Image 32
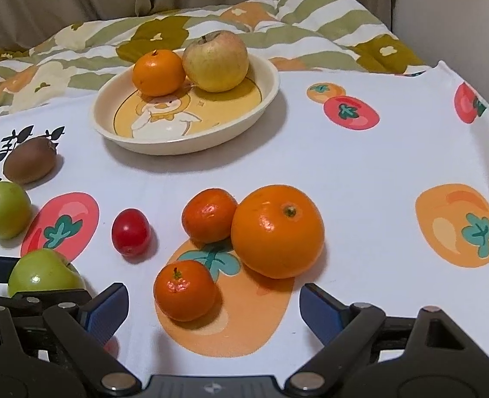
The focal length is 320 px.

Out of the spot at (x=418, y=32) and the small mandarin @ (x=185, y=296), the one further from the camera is the spot at (x=418, y=32).
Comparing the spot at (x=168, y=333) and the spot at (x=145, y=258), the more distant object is the spot at (x=145, y=258).
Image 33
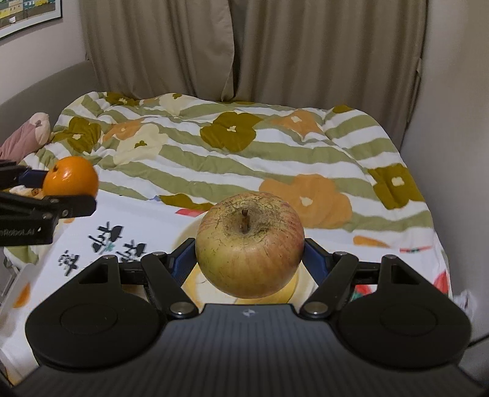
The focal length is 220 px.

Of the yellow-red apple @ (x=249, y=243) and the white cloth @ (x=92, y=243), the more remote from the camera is the white cloth.
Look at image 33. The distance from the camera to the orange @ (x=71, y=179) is 14.7 centimeters.
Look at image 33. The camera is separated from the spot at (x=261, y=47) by 105.0 centimeters.
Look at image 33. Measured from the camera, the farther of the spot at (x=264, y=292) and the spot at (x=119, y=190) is the spot at (x=119, y=190).
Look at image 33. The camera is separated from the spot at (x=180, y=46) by 109.7 centimeters.
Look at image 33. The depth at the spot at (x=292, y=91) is 119.1 centimeters.
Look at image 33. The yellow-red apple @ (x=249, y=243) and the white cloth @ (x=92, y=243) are 35.9 centimeters apart.
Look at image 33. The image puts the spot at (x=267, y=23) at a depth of 95.5 centimeters.
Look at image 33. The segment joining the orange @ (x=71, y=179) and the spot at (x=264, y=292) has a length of 17.1 centimeters.
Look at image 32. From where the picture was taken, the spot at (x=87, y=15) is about 113.1 centimeters away.
